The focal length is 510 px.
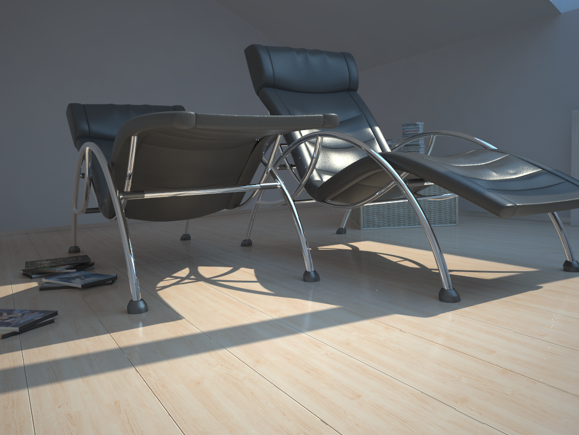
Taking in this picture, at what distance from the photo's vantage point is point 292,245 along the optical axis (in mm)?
3272

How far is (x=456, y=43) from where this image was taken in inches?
175

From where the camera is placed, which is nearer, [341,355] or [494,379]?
[494,379]

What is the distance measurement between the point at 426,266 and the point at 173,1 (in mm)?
4029

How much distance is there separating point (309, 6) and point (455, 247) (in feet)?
9.63

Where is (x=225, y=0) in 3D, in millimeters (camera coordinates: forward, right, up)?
(5243, -657, 2236)

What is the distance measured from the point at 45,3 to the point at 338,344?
449cm

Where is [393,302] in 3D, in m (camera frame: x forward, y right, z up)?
(1.84, 0.38, -0.31)

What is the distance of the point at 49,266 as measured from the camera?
2606 mm

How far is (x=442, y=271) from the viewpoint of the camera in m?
1.84

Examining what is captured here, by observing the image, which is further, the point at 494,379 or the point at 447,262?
the point at 447,262

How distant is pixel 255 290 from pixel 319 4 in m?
3.44

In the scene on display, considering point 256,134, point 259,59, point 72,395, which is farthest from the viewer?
point 259,59

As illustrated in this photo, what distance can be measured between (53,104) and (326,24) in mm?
2667

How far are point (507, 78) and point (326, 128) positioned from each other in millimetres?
2830

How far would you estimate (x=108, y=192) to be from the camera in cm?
231

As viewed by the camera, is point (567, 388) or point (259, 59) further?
point (259, 59)

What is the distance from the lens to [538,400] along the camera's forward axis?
1062 millimetres

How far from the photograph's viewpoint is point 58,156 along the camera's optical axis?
4671 mm

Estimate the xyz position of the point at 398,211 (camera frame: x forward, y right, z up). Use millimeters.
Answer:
(3838, 827, 48)

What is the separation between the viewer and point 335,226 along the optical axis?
4.12 meters

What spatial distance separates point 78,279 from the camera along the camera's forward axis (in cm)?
234

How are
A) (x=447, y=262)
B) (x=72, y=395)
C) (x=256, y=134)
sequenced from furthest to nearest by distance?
1. (x=447, y=262)
2. (x=256, y=134)
3. (x=72, y=395)
